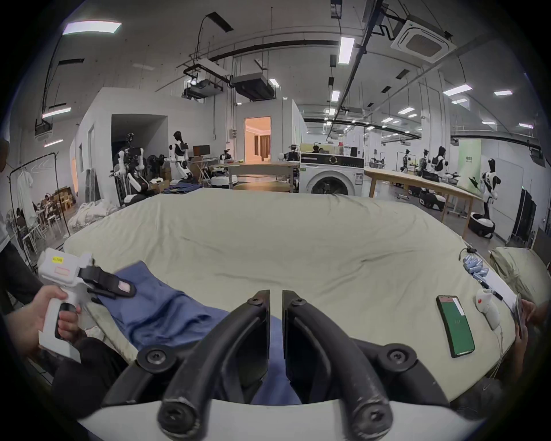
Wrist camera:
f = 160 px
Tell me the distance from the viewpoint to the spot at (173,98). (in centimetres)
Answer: ~357.5cm
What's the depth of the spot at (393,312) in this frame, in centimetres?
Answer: ~22.4cm
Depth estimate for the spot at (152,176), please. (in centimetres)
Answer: ~377.6cm
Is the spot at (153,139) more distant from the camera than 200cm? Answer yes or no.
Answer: Yes
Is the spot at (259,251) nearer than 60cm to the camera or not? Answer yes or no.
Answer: Yes
